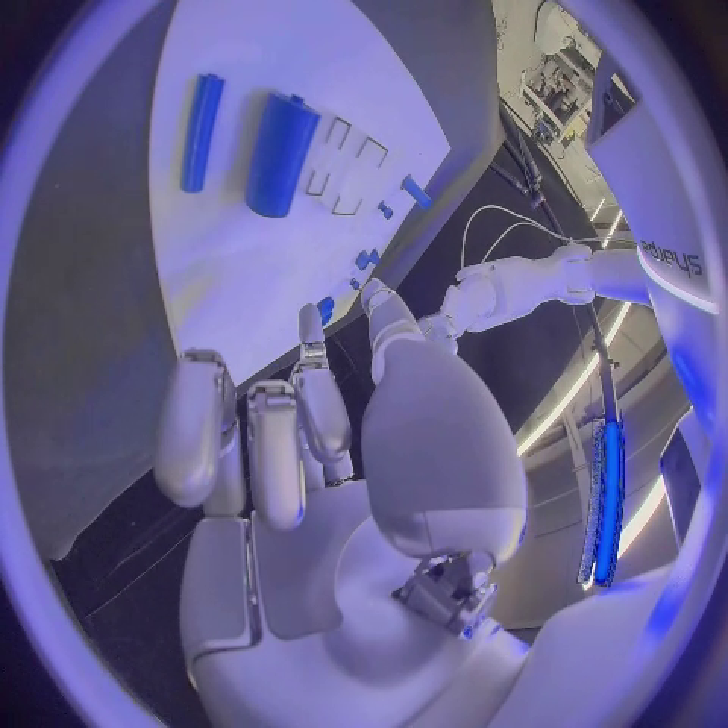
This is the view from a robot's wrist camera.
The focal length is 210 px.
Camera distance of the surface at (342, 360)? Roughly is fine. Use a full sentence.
From the viewpoint of this photo, the surface at (342, 360) is 109 centimetres away.
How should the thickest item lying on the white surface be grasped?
Around its middle, across its width.
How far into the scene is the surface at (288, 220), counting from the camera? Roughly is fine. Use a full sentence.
From where the picture was taken, the surface at (288, 220) is about 16 centimetres away.
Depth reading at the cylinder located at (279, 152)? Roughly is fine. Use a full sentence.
The range from the camera to the cylinder located at (279, 152) is 8 centimetres.
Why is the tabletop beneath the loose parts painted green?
The tabletop is not green; it is white.
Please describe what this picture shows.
A pale robotic hand reaches toward a white surface holding several blue parts and some thin rectangular outlines, with a robotic arm and a workshop-like space in the background.
